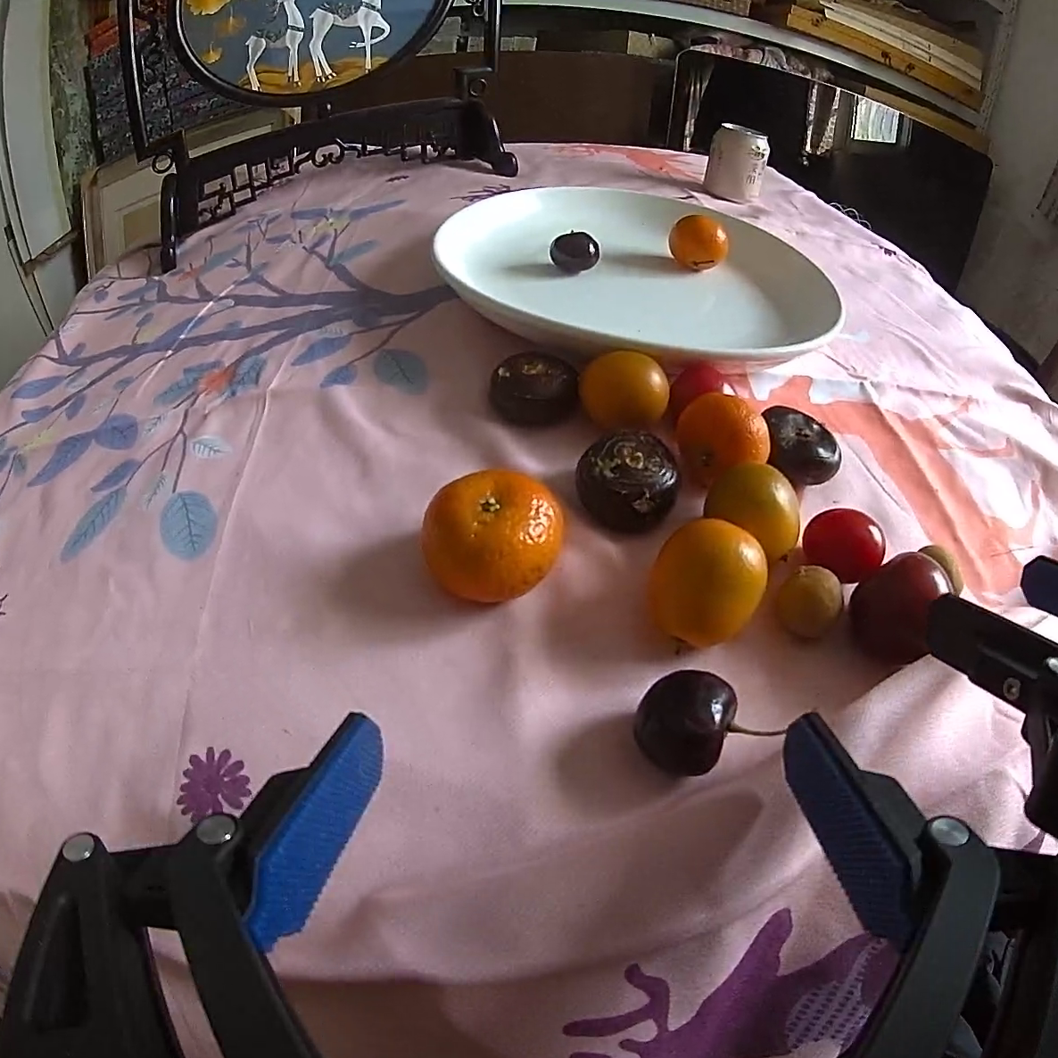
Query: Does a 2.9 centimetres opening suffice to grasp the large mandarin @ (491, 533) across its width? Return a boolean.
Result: False
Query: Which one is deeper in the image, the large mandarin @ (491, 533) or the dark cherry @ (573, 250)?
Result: The dark cherry.
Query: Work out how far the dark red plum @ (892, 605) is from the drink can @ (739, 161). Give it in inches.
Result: Approx. 21.3 inches.
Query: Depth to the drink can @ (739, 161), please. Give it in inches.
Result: Approx. 17.9 inches.
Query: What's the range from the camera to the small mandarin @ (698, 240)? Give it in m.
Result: Approx. 0.311 metres.
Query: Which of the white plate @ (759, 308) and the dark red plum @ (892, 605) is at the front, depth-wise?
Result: The dark red plum.
